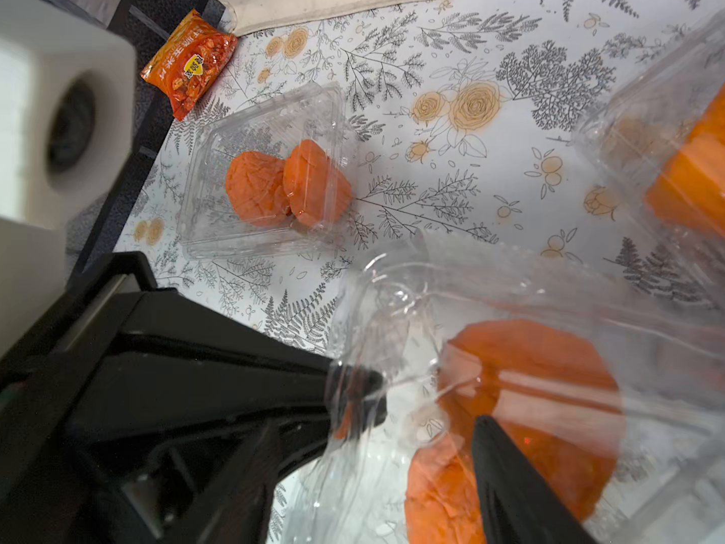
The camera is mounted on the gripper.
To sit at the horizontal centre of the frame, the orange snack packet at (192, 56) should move right.
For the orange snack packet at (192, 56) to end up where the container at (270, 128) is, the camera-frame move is 13.2 cm to the right, 11.9 cm down and 8.5 cm back.
